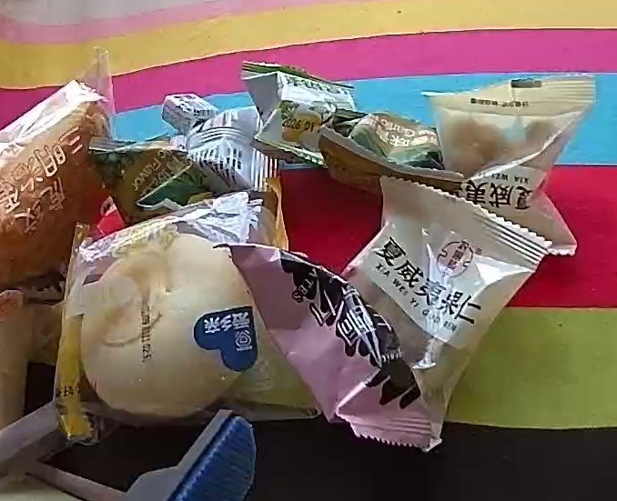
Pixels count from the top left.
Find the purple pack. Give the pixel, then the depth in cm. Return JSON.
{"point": [351, 344], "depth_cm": 15.0}

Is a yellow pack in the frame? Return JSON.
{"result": true}

